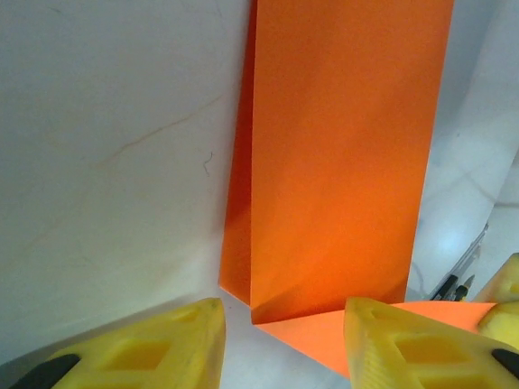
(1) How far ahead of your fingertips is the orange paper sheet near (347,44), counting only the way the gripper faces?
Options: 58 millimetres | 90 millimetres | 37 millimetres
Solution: 37 millimetres
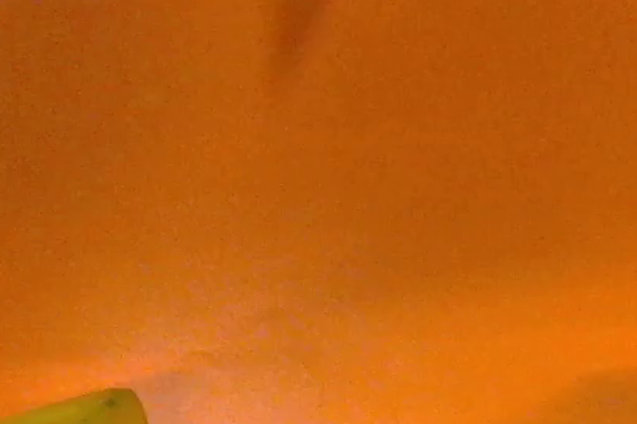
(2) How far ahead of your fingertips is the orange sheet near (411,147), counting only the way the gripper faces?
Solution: 23 millimetres
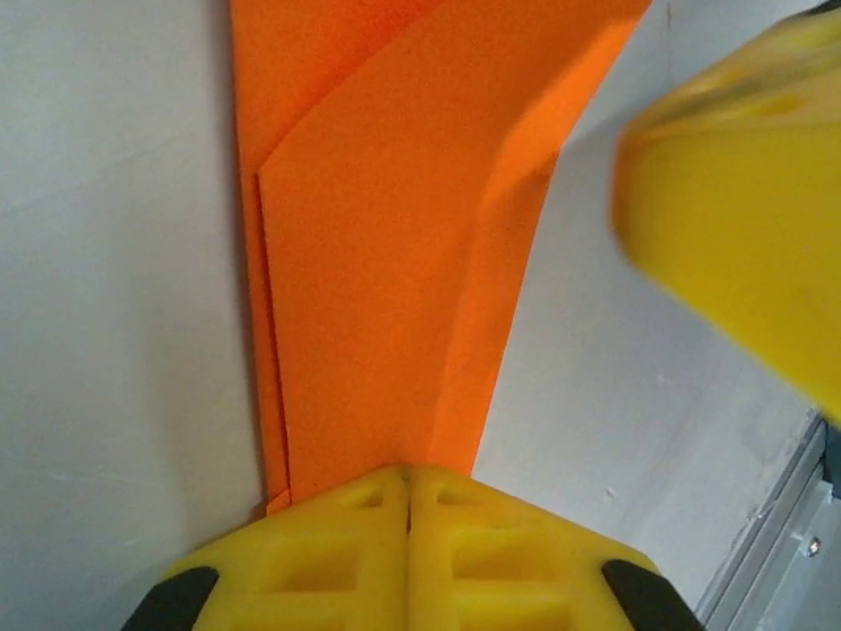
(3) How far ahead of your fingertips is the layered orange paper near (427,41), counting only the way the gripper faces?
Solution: 11 millimetres
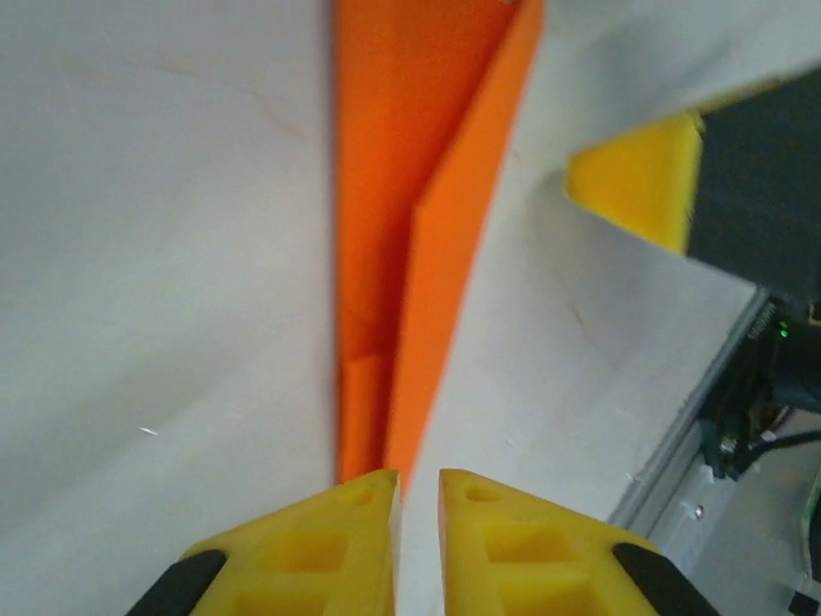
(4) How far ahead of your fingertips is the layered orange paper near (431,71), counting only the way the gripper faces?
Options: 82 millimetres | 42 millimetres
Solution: 82 millimetres
